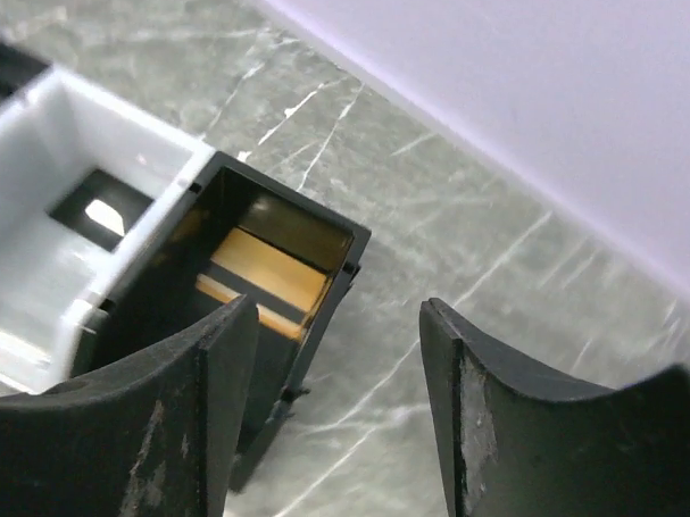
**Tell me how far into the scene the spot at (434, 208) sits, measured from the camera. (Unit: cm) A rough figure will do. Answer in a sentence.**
The camera is 43 cm from the spot at (434, 208).

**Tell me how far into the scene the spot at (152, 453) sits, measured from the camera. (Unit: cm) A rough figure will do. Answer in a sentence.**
The camera is 7 cm from the spot at (152, 453).

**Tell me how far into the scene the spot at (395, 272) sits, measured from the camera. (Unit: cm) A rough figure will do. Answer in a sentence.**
The camera is 39 cm from the spot at (395, 272).

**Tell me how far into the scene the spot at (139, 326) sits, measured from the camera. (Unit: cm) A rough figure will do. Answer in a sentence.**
The camera is 29 cm from the spot at (139, 326).

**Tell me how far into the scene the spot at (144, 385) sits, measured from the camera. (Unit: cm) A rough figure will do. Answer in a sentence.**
The camera is 8 cm from the spot at (144, 385).

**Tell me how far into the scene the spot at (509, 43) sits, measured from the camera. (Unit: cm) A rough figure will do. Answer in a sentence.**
The camera is 38 cm from the spot at (509, 43).

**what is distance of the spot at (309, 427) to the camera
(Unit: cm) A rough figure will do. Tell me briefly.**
Close to 32 cm.

